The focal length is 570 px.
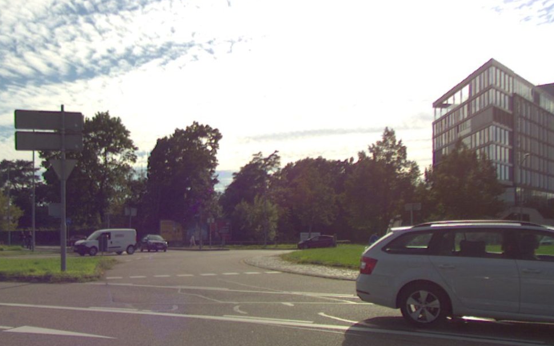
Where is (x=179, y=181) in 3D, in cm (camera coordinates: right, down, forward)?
(-1207, 94, 6969)

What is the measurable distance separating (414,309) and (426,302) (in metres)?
0.19

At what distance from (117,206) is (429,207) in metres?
39.2

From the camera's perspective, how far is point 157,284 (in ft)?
48.6

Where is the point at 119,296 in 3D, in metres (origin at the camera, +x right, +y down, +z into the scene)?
(-3.49, 2.67, 12.19)

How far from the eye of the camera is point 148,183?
249 ft

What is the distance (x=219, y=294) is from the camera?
12499mm

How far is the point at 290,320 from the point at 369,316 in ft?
3.94

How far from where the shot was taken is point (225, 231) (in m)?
78.7

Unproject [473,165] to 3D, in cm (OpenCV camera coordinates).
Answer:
(2120, -54, 6896)

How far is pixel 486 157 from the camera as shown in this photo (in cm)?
6888

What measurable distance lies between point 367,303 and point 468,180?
63.8m

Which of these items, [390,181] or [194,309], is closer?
[194,309]

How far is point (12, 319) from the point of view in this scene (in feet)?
29.8

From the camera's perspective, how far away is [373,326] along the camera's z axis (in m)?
8.44

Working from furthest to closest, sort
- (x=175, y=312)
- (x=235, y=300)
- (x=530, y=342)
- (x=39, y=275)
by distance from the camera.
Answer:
(x=39, y=275) > (x=235, y=300) > (x=175, y=312) > (x=530, y=342)

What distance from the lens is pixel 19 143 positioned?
15.8 meters

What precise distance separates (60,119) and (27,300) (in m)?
6.65

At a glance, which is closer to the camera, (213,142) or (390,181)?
(390,181)

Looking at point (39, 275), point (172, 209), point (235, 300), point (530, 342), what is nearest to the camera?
point (530, 342)

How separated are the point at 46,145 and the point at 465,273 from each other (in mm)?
12439

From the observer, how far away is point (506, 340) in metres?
7.84

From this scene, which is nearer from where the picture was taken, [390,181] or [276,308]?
[276,308]
